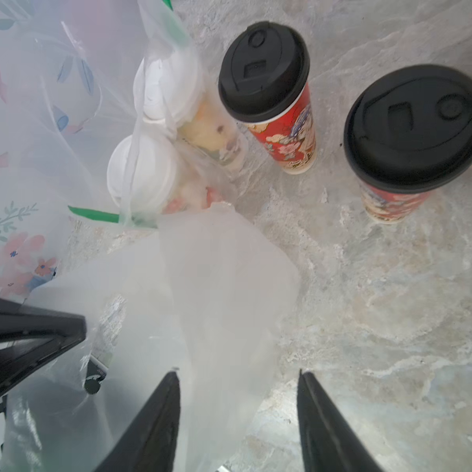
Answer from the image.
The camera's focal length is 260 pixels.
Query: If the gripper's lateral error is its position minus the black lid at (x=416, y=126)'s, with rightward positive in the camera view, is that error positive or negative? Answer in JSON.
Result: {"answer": "negative"}
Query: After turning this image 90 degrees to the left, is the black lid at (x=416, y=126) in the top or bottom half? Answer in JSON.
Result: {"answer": "top"}
